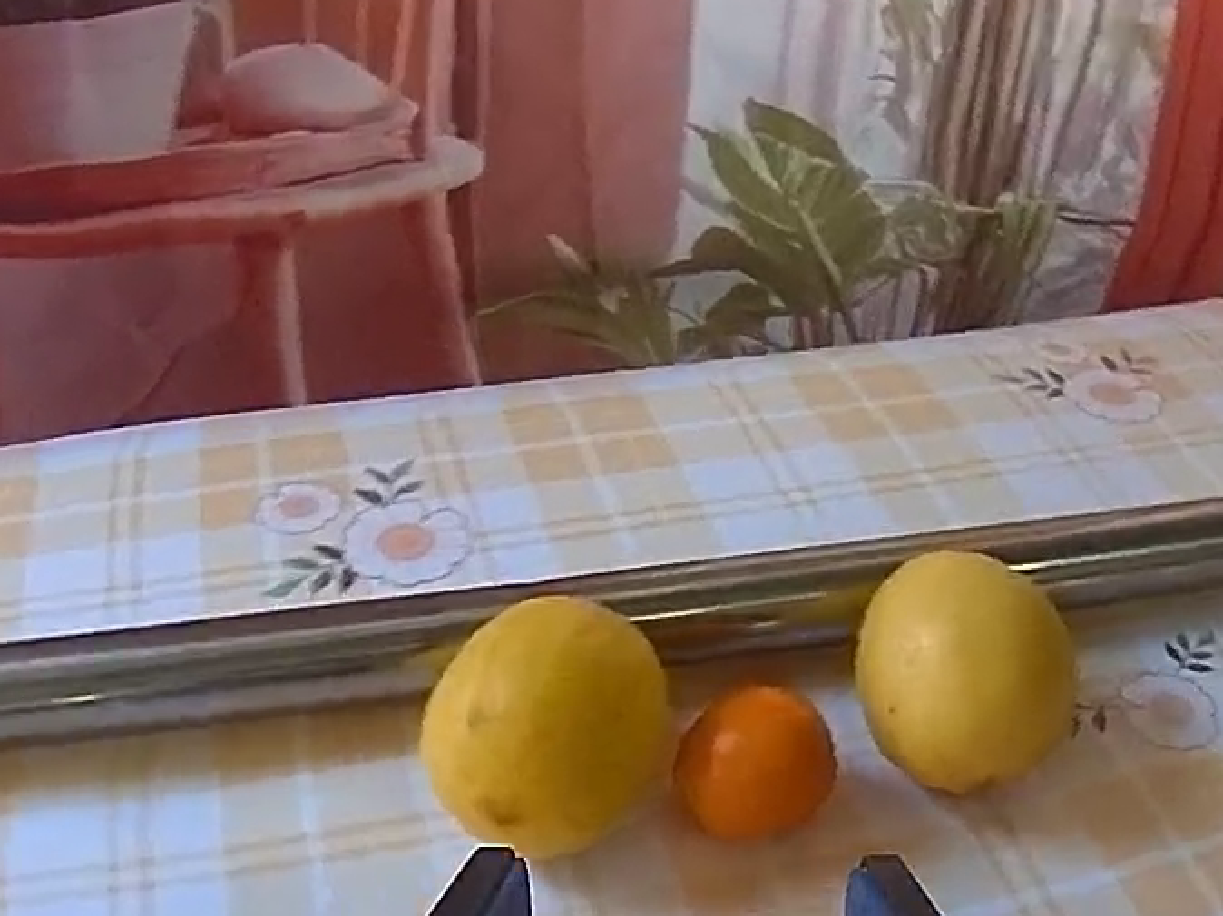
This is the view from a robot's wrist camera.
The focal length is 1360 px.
How must the lemon at pixel (547, 724) translate in the camera frame (left/right, up/down, forward/back) to arrive where the long metal pole at pixel (380, 655) is?
A. right by 4.6 cm, then up by 1.1 cm, then forward by 4.4 cm
B. left by 4.6 cm, then up by 1.1 cm, then forward by 4.4 cm
Answer: B.
quick one: does the small orange at pixel (755, 764) move right or left to get to the lemon?
A. right
B. left
Answer: B.
With the gripper fingers opening to 8 cm, is the small orange at pixel (755, 764) narrow enough to fit between them?
A. No
B. Yes
Answer: B.
